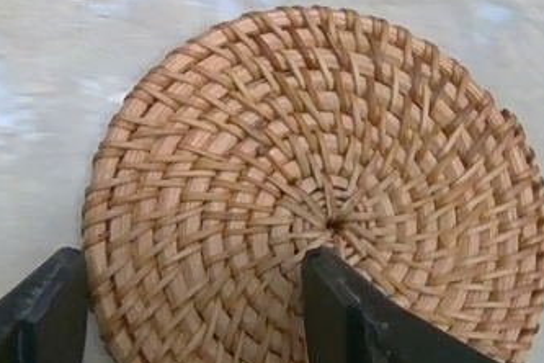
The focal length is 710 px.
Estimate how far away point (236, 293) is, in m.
0.151
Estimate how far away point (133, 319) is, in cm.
14.8
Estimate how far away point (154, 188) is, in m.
0.152
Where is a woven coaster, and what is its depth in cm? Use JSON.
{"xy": [307, 134], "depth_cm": 15.6}
